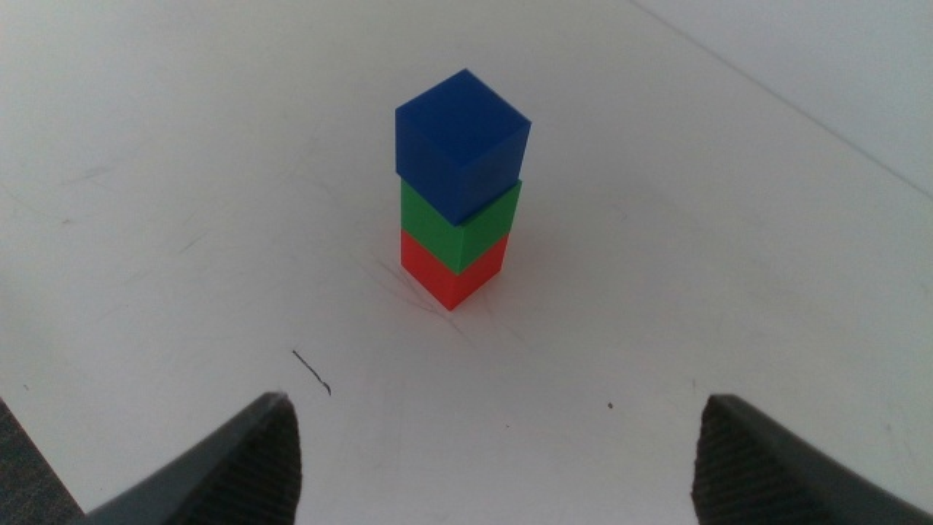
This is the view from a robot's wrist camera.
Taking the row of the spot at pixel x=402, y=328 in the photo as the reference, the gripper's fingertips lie below it.
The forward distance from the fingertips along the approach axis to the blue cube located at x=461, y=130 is 22.6 cm.
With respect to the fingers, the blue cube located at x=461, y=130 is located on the left.
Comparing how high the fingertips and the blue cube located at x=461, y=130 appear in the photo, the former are lower.
